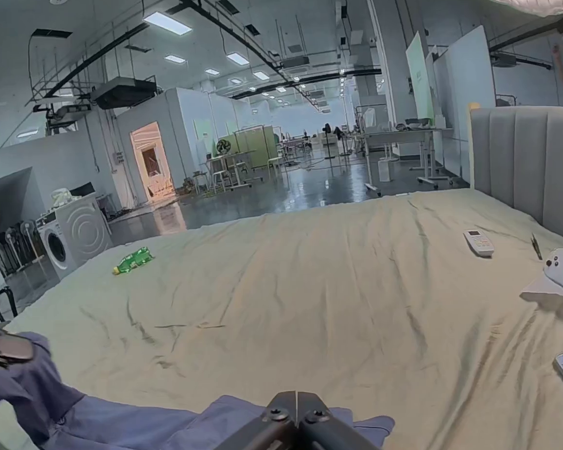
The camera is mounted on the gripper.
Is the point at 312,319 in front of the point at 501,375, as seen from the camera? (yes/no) No
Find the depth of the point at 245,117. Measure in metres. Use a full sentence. The point at 245,117 lies at roughly 7.299 m from the camera.
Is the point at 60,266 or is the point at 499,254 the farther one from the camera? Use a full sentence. Of the point at 60,266 and the point at 499,254, the camera is farther from the point at 60,266.
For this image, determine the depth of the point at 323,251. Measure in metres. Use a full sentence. The distance from the camera to the point at 323,251 is 0.723 m.
